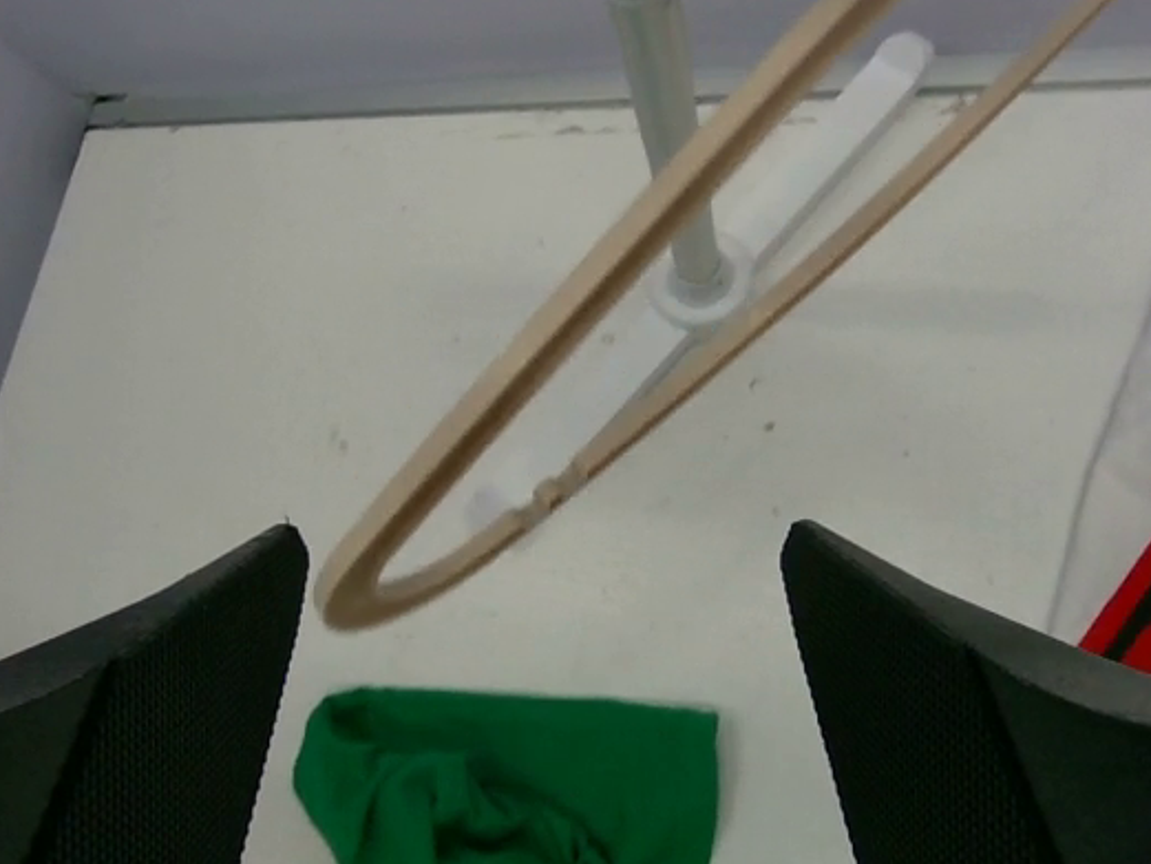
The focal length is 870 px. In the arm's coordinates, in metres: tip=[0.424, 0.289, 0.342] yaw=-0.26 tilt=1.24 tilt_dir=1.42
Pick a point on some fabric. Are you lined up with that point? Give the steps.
Fabric: at (478, 816)
Spot straight below the gripper: (743, 665)
Gap right in the picture ≈ -0.125 m
Gap up in the picture ≈ -0.071 m
Picture right, in the arm's axes = (cos(yaw), sin(yaw)) = (cos(-0.26), sin(-0.26)) = (0.966, -0.257)
Picture up, in the arm's axes = (-sin(yaw), cos(yaw)) = (0.257, 0.966)
Move = gap right × picture right + gap up × picture up = -0.125 × (0.966, -0.257) + (-0.071) × (0.257, 0.966) = (-0.139, -0.036) m
Goal = tip + move = (0.424, 0.289) + (-0.139, -0.036) = (0.285, 0.253) m
Distance to move = √((-0.139)² + (-0.036)²) = 0.144 m
Lined up (within 0.02 m)? 0.144 ≥ 0.02, so no
